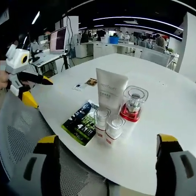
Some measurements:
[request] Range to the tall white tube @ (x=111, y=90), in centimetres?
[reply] 14.5
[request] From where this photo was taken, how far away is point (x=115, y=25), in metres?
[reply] 3.889
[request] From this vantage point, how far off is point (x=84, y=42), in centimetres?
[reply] 299.7
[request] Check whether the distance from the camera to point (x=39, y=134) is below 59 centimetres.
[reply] yes
